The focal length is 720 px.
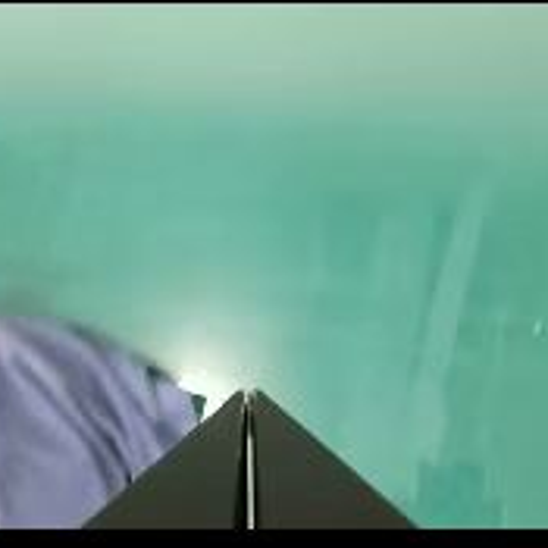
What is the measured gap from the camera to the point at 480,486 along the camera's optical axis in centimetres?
47.1

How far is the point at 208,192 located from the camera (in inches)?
22.19

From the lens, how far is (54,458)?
51.3 cm

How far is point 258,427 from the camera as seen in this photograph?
0.467 feet

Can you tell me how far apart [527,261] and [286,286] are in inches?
6.48

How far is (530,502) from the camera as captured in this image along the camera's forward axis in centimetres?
46.3

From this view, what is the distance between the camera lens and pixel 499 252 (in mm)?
506

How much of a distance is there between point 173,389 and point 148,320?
59 millimetres

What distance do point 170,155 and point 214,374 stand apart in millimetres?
182

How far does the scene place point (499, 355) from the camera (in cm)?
49.1

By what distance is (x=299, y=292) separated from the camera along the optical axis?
0.531m

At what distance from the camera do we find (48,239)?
584 millimetres

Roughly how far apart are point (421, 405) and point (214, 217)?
208 millimetres

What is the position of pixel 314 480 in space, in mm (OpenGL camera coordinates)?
(7, -34, -117)

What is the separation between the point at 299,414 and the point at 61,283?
221 millimetres

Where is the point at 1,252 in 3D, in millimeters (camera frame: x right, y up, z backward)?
(-229, 19, -589)

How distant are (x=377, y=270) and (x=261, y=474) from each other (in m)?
0.403

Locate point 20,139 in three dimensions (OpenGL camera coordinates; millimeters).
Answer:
(-221, 118, -614)
